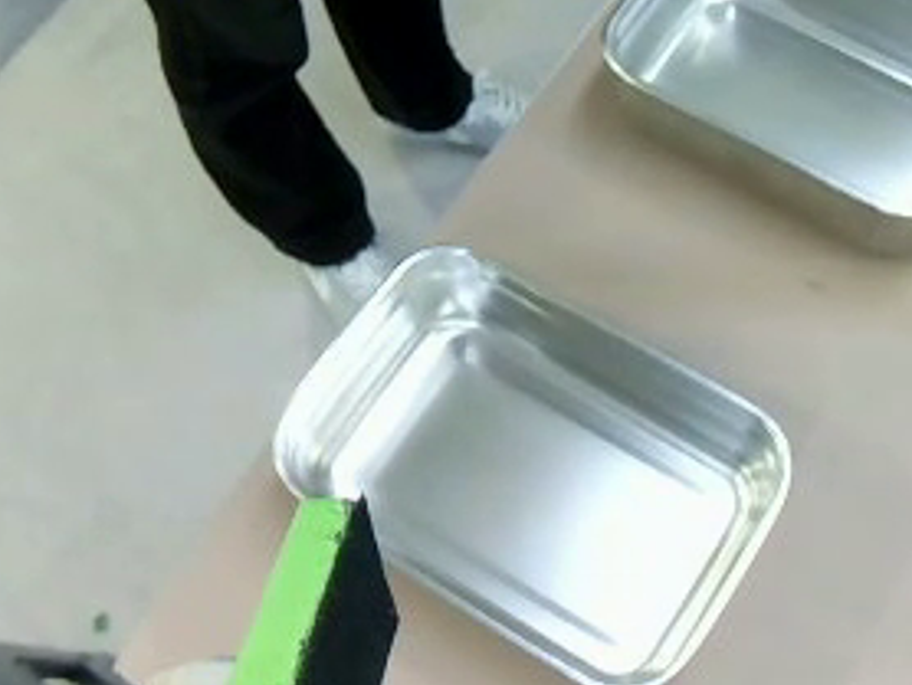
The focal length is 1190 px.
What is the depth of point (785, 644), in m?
0.469
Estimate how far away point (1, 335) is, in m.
1.499
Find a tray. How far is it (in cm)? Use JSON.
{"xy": [575, 489], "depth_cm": 50.0}
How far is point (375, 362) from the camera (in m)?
0.491
